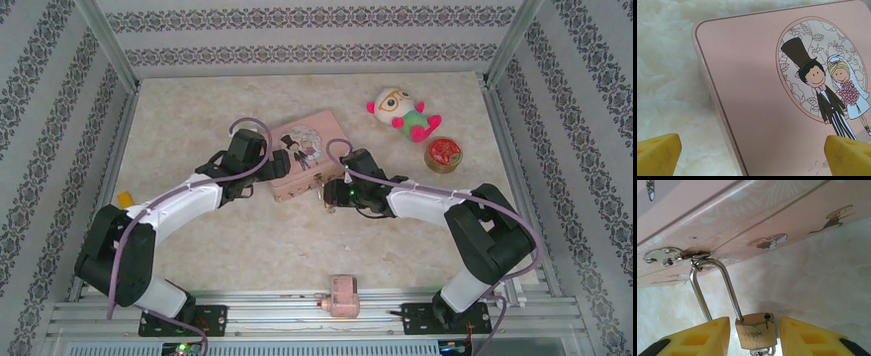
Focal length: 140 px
The tiny brass padlock located at <756, 331>: does the gripper go up or down in its camera picture to point straight at it? Down
